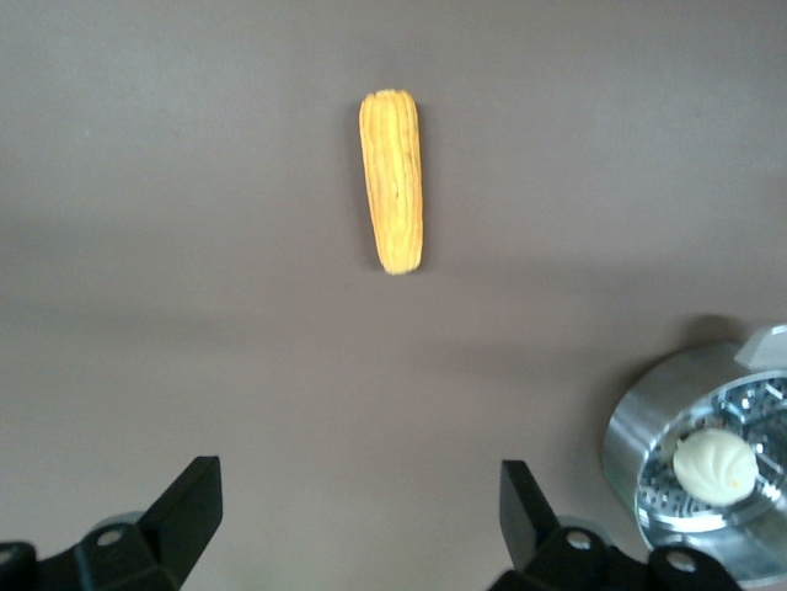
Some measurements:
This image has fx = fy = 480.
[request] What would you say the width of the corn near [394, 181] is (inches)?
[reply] 1.9 in
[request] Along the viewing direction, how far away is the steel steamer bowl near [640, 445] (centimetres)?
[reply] 45.6 cm
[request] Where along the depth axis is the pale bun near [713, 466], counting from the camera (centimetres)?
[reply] 48.8 cm
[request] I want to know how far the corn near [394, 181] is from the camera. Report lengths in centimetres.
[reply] 40.5 cm
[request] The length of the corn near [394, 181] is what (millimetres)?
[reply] 158 mm
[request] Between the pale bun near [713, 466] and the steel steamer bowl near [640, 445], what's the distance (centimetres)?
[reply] 10.4 cm
